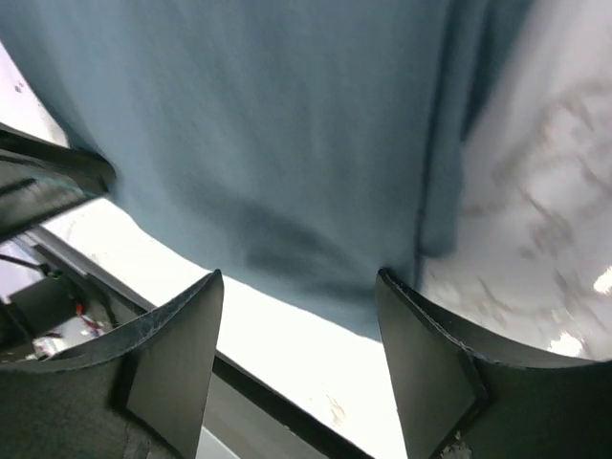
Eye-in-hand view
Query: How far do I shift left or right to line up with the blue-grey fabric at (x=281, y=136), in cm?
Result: left by 0.7 centimeters
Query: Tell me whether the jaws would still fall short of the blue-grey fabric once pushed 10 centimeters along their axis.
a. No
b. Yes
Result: a. No
